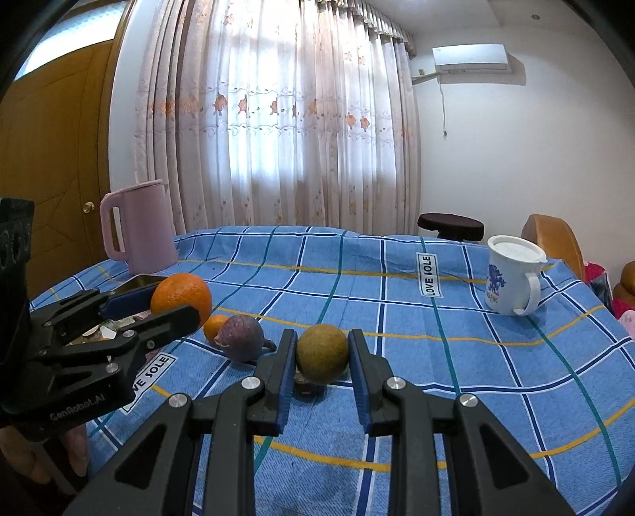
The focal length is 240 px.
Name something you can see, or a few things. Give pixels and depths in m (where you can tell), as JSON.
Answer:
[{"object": "purple fruit", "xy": [240, 337], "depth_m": 0.217}, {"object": "small orange", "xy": [213, 326]}, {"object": "brownish-green fruit", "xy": [322, 353], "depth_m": 0.104}]

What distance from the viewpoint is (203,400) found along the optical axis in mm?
70

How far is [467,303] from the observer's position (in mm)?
321

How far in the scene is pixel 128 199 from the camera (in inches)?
15.94

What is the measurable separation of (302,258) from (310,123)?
1.247m

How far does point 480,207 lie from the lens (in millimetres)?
1944

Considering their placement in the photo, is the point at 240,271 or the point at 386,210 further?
the point at 386,210

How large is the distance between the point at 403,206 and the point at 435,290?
2.071 meters

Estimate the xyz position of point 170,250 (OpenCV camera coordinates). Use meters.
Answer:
(-0.369, -0.056, 0.518)

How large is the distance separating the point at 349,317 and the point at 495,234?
7.683 feet

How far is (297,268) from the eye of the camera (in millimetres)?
449

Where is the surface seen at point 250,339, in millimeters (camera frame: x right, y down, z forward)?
(-67, 63, 221)

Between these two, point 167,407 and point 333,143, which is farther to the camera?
point 333,143

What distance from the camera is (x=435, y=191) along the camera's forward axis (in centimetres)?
224.3

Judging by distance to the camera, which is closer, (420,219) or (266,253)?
(266,253)

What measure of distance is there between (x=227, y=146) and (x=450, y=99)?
2222 millimetres

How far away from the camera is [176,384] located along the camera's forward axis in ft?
0.637

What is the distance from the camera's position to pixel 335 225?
66.34 inches
